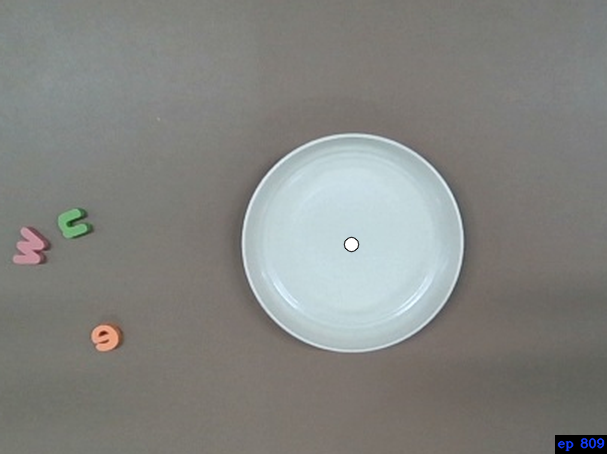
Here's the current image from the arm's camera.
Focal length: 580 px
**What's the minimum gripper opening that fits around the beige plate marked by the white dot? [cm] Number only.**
20.0

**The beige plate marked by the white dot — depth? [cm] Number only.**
53.8

